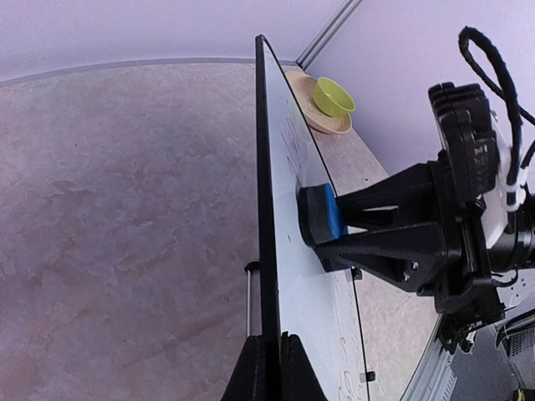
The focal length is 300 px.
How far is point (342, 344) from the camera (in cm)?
20.5
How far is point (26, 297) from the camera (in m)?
0.204
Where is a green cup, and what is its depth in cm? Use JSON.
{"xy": [326, 99], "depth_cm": 63.3}
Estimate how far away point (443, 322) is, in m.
0.512
